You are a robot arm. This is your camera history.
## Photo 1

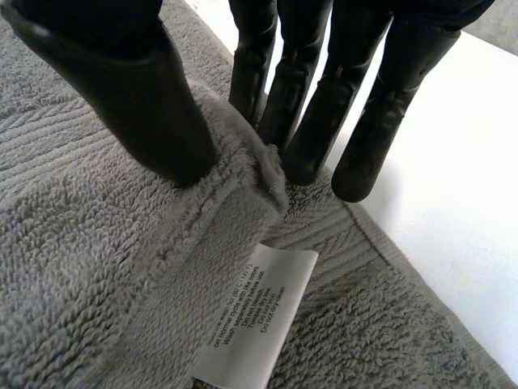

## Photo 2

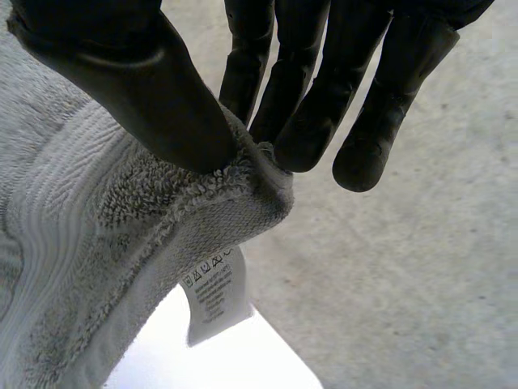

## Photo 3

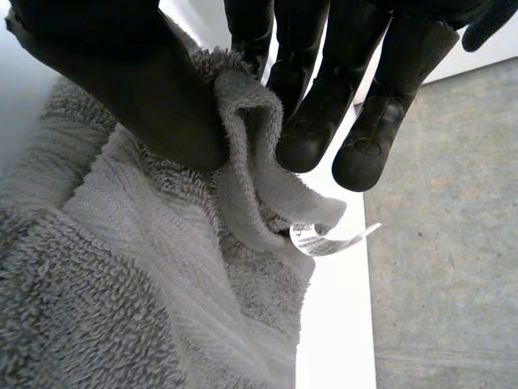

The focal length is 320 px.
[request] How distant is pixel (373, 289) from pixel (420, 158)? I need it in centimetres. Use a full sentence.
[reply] As the crow flies, pixel (420, 158) to pixel (373, 289) is 29.0 centimetres.
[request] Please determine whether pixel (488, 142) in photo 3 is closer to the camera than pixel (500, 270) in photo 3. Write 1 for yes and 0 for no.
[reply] 0
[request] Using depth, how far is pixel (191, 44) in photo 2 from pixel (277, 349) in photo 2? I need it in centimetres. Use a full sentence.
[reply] The distance from pixel (191, 44) in photo 2 to pixel (277, 349) in photo 2 is 72.8 centimetres.
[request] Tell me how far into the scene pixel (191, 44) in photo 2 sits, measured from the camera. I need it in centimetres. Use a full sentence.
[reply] The camera is separated from pixel (191, 44) in photo 2 by 74.6 centimetres.
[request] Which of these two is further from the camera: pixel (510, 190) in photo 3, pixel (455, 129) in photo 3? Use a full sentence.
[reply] When pixel (510, 190) in photo 3 and pixel (455, 129) in photo 3 are compared by camera distance, the farther is pixel (455, 129) in photo 3.
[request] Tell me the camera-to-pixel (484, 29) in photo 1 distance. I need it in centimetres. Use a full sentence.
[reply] Pixel (484, 29) in photo 1 is at a depth of 45.6 centimetres.
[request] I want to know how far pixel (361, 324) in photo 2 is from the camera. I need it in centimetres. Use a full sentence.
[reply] Pixel (361, 324) in photo 2 has a depth from the camera of 69.7 centimetres.
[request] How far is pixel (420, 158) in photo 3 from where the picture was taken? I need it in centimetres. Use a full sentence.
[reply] In camera coordinates, pixel (420, 158) in photo 3 has a depth of 66.4 centimetres.
